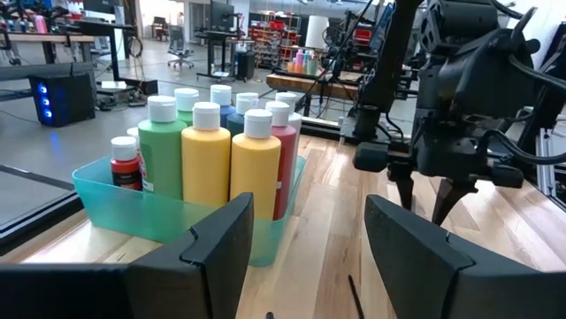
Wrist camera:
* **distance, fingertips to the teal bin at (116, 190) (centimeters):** 29.5
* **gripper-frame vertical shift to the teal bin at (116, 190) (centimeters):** 8.4 down
